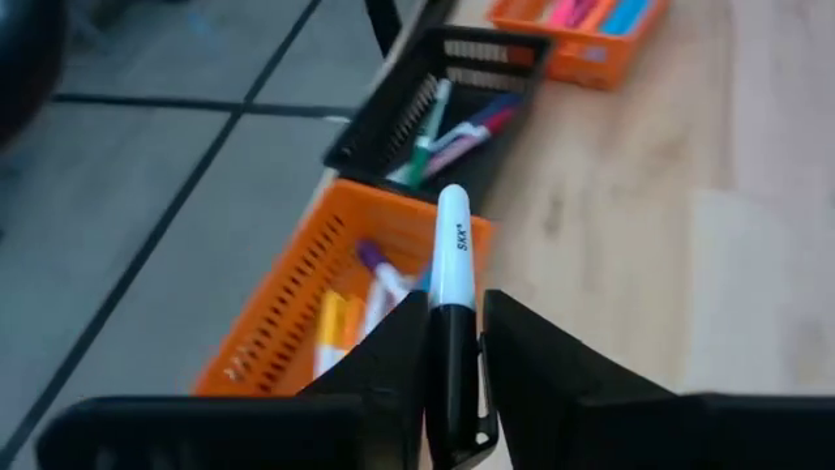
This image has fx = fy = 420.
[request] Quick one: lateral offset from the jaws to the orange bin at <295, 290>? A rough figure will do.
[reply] Just about 3 inches to the left.
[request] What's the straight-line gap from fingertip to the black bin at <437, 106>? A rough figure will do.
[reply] 11 inches in a straight line.
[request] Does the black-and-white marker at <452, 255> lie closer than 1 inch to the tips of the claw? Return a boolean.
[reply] True
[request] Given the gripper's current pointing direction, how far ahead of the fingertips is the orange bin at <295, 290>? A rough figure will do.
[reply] The orange bin at <295, 290> is 6 inches ahead.
